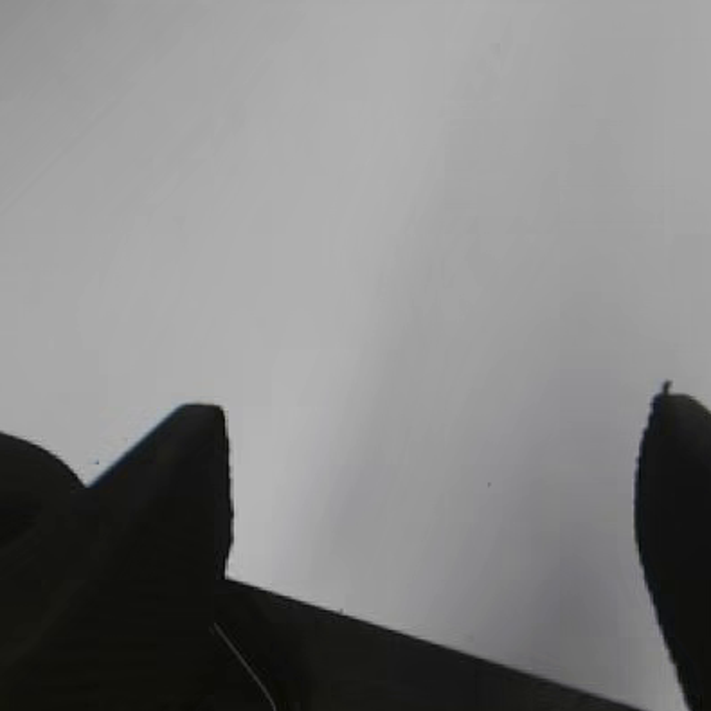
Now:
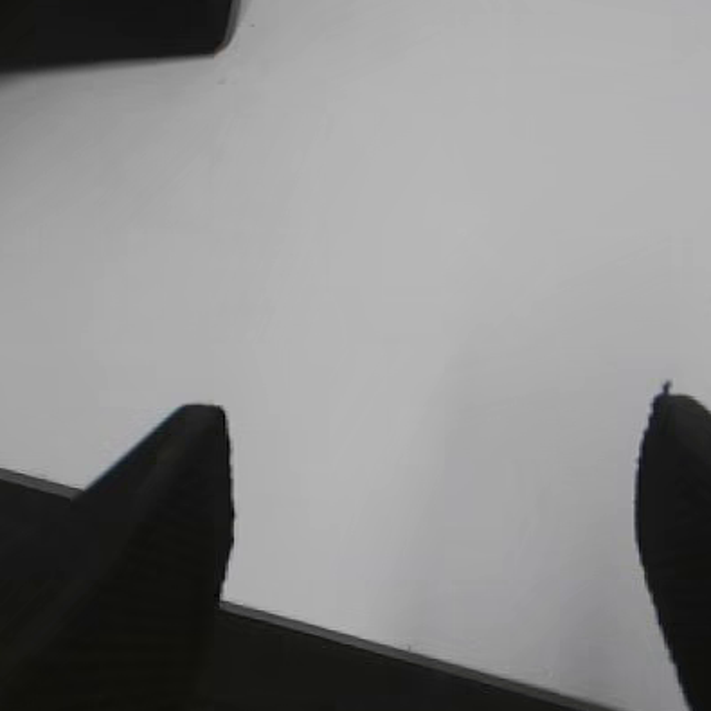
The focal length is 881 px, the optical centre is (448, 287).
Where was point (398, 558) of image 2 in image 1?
[339, 529]
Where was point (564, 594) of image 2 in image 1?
[500, 573]
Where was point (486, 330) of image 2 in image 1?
[445, 279]
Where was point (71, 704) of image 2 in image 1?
on the gripper
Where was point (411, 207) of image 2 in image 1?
[370, 119]
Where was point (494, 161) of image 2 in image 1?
[469, 61]
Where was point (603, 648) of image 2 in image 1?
[533, 627]
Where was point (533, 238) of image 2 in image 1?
[506, 167]
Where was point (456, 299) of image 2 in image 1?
[414, 240]
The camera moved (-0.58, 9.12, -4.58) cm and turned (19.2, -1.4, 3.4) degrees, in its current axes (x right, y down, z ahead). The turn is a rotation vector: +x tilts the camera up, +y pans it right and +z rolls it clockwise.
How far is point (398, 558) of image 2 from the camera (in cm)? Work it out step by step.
Same point in image 1: (339, 529)
Lens distortion: small
Without the rotation = (339, 529) rotated by (-19.2, 1.4, -3.4) degrees = (371, 899)
Parallax in y = 899 - 558 = 341 px
Pixels from centre = 899 - 287 = 612 px
Depth = (focal length * move down - pixels from centre * move ahead) / parallax = (881 * 9.12 - 612 * (-4.58)) / 341 = (8034.72 - (-2802.96)) / 341 = 10837.68 / 341 = 31.8 cm
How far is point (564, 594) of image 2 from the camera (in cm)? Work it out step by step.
Same point in image 1: (500, 573)
Lens distortion: small
Without the rotation = (500, 573) rotated by (-19.2, 1.4, -3.4) degrees = (564, 951)
Parallax in y = 951 - 594 = 357 px
Pixels from centre = 951 - 287 = 664 px
Depth = (focal length * move down - pixels from centre * move ahead) / parallax = (881 * 9.12 - 664 * (-4.58)) / 357 = (8034.72 - (-3041.12)) / 357 = 11075.84 / 357 = 31.0 cm
